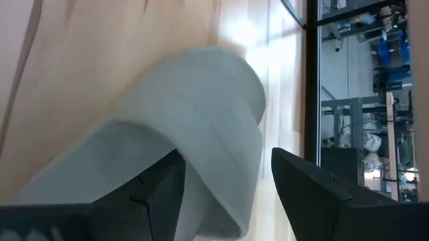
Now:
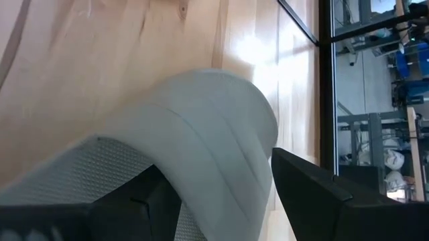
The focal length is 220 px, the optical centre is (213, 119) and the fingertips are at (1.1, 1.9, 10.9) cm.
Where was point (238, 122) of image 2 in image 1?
[234, 98]
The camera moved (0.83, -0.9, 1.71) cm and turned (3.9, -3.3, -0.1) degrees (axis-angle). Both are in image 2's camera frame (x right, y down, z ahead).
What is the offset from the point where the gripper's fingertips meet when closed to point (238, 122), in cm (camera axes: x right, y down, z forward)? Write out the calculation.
Match in image 1: (234, 98)
Lens distortion: small, but there's too little parallax to triangulate reliably
Estimated depth ≈ 15.3 cm
Right of the camera = (x − centre x) × depth / focal length = (238 − 213) × 15.3 / 220 = 1.7 cm
Down from the camera = (y − centre y) × depth / focal length = (122 − 119) × 15.3 / 220 = 0.2 cm
Offset = (right, down, depth) − fingertips = (1.7, 0.2, 15.3) − (1.1, 1.9, 10.9) = (0.6, -1.7, 4.4) cm
Between the fingers? no
